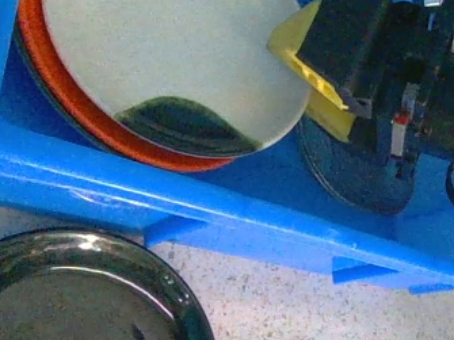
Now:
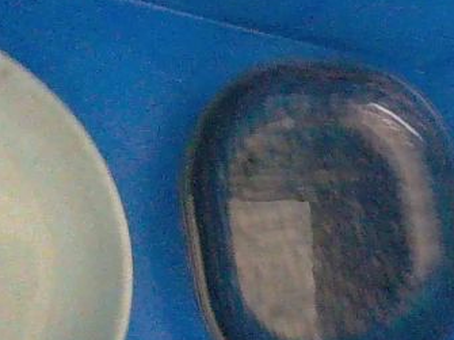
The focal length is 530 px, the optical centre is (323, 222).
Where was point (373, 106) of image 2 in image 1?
hidden
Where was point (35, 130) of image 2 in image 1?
out of view
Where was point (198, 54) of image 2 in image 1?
hidden
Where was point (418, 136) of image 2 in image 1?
hidden
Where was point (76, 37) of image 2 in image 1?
out of view
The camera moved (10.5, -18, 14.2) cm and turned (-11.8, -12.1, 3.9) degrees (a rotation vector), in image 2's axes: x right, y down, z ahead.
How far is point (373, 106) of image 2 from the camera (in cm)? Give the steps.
Same point in image 1: hidden, so can't triangulate
Depth ≈ 24.5 cm
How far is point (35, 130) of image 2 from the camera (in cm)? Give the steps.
Same point in image 1: out of view, so can't triangulate
Depth ≈ 15.7 cm
